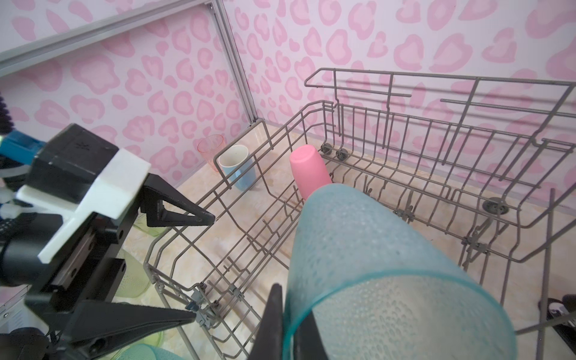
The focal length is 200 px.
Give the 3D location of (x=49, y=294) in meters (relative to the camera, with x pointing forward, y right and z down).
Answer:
(0.129, -0.153, 0.068)

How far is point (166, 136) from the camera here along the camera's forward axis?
2.168 feet

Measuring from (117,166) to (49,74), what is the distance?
0.565 metres

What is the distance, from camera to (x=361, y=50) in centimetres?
46.5

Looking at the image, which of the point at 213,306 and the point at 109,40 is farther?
the point at 109,40

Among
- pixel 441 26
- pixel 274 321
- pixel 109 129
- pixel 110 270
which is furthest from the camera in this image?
pixel 109 129

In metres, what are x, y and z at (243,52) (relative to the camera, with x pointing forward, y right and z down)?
(0.699, -0.150, -0.421)

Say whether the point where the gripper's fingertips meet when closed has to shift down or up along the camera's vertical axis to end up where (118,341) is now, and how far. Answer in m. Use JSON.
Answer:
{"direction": "down", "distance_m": 0.066}

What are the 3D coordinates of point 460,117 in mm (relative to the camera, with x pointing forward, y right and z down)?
(423, 365, -126)

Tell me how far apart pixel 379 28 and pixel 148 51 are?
0.590 m

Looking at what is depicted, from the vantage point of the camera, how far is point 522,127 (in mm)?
372

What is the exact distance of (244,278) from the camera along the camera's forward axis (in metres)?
0.422

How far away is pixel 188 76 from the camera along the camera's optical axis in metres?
0.650

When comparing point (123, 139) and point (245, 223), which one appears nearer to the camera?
point (245, 223)

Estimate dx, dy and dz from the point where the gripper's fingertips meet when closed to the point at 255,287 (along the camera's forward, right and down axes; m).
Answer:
(0.310, -0.061, 0.149)

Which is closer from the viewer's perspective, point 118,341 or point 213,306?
point 118,341

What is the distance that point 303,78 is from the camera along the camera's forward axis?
61.1cm

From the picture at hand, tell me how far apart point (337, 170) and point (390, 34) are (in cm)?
30.1

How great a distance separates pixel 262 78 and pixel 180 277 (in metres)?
0.627

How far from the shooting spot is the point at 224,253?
0.469 metres

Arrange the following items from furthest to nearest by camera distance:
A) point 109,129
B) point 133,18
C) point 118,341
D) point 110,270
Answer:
point 109,129 > point 133,18 > point 110,270 > point 118,341

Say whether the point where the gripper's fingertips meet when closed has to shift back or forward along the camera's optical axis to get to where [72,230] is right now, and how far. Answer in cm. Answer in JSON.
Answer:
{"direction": "forward", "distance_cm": 3.2}

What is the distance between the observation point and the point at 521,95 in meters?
0.348

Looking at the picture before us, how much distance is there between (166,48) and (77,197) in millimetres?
637

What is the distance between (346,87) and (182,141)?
0.560m

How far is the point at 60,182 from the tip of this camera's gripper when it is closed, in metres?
0.129

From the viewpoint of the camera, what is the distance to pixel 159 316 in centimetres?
15.2
